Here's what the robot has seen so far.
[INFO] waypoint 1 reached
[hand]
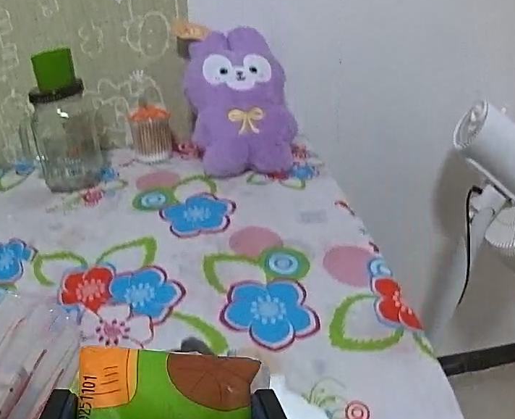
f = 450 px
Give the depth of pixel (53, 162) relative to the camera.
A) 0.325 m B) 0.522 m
B

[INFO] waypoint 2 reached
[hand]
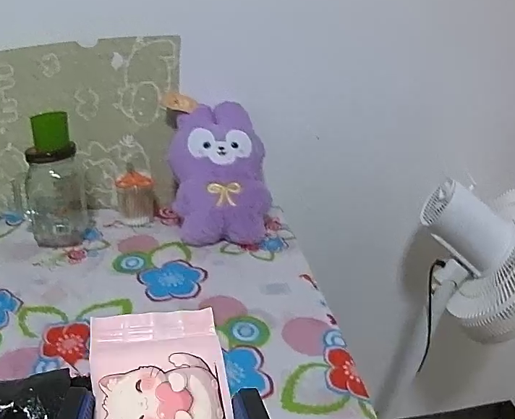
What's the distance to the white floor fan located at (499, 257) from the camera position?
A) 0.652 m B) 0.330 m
A

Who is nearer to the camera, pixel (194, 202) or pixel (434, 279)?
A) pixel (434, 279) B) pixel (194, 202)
B

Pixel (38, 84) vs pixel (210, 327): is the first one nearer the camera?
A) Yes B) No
B

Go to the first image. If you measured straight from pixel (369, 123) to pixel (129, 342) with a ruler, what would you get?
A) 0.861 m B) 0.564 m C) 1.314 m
B

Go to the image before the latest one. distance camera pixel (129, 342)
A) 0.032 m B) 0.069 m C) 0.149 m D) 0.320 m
D

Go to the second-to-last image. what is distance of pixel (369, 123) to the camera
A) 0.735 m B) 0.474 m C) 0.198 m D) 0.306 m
A

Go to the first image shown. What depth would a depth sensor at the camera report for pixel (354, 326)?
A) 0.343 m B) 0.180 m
A

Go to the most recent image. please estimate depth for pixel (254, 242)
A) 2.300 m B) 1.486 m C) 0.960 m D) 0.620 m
D

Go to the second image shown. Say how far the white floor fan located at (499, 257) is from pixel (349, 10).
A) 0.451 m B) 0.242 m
A

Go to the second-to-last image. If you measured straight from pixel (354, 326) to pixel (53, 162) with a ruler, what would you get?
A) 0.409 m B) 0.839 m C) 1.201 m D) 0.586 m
A

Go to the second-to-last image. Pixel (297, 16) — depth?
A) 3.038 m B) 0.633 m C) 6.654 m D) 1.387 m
B

